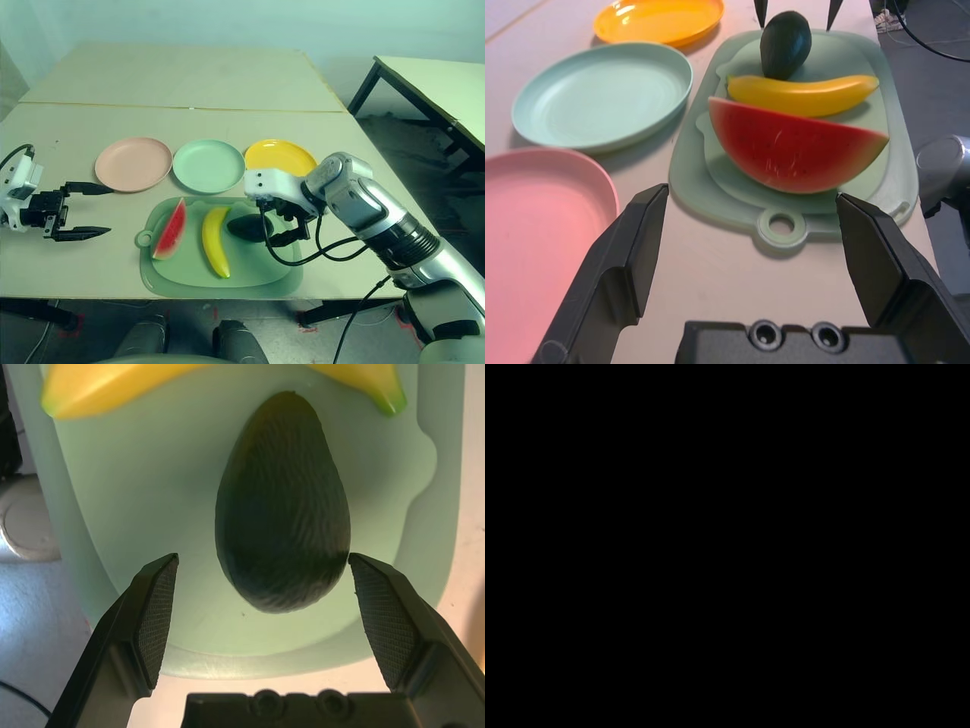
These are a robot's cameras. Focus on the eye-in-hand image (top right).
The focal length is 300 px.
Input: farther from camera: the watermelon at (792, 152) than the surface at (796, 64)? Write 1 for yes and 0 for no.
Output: 0
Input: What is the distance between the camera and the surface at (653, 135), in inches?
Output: 11.8 inches
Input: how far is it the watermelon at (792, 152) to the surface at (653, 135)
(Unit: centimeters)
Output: 15.3 centimeters
